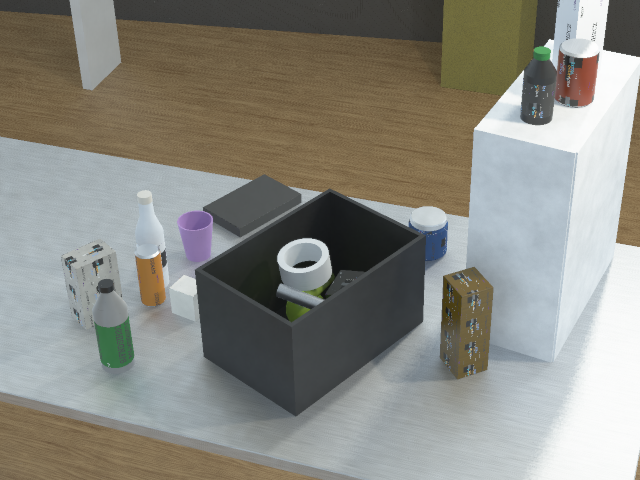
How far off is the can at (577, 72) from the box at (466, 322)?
0.5 m
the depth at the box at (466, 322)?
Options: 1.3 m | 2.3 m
2.3 m
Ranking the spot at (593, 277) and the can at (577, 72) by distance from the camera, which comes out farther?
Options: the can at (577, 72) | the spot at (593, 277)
the spot at (593, 277)
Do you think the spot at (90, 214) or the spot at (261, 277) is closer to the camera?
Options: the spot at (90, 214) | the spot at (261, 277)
the spot at (261, 277)
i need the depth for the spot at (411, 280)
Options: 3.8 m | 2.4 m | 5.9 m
2.4 m
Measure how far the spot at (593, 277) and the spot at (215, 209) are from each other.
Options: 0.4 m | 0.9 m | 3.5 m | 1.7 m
0.9 m
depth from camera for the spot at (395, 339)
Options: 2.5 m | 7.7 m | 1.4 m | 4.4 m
2.5 m
